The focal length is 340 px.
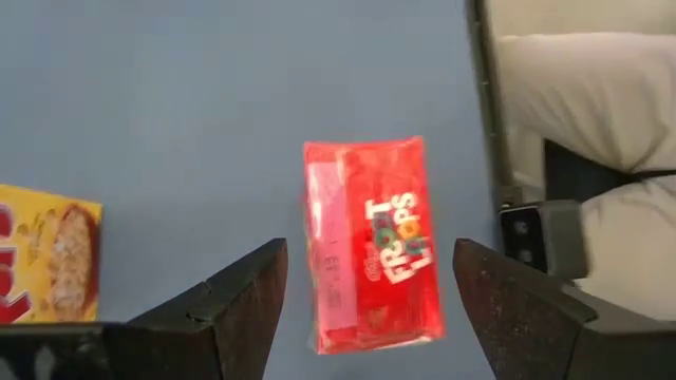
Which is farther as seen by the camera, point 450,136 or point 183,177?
point 450,136

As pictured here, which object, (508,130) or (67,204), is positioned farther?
(508,130)

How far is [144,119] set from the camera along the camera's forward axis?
23.1cm

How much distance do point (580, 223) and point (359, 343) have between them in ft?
0.53

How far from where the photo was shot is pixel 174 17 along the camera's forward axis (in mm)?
245

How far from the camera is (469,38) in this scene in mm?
270

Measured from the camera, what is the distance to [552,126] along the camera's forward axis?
526mm

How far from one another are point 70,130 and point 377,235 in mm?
230

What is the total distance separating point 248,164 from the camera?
23.4 centimetres

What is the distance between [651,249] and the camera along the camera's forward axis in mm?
412

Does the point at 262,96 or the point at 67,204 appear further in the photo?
the point at 262,96

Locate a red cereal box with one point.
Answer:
[369, 243]

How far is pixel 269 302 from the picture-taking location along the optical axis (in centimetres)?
8.7

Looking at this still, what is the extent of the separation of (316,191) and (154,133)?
174mm

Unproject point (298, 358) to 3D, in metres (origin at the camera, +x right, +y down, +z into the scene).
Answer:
(-0.027, 0.105, 0.216)

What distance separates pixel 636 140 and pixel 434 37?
1.296 feet

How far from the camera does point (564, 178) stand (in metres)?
0.54

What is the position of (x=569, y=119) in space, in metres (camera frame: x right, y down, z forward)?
(0.343, -0.110, 0.508)
